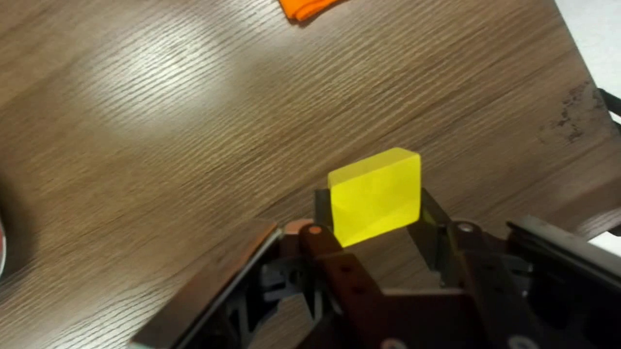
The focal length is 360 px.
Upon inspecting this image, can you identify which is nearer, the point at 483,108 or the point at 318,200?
the point at 318,200

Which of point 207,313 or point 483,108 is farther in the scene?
point 483,108

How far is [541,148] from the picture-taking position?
0.288 m

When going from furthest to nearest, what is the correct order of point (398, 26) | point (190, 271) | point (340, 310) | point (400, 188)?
point (190, 271) > point (398, 26) > point (400, 188) > point (340, 310)

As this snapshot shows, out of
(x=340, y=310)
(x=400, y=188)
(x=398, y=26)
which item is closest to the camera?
(x=340, y=310)

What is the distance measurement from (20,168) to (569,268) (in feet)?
1.206

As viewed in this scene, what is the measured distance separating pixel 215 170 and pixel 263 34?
115 mm

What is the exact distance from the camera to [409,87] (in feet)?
0.923

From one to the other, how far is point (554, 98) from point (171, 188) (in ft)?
1.040

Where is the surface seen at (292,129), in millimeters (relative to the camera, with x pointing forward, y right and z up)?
(287, -16, 37)

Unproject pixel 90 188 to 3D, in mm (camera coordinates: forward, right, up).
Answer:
(294, -183, -10)

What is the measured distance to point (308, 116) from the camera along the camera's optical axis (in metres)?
0.285

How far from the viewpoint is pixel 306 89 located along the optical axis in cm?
28.2

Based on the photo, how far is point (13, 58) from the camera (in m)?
0.278

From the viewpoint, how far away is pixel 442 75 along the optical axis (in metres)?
0.280

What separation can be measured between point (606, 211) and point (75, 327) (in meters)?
0.464

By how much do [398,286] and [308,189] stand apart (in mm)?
115

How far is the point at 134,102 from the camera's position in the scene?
0.283 meters

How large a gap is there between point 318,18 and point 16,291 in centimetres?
34.4

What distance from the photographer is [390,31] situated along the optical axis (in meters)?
0.275

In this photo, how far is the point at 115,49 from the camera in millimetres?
276

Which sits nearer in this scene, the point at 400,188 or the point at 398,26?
the point at 400,188

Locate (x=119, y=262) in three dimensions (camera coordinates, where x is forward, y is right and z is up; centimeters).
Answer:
(30.5, -16.6, -7.4)
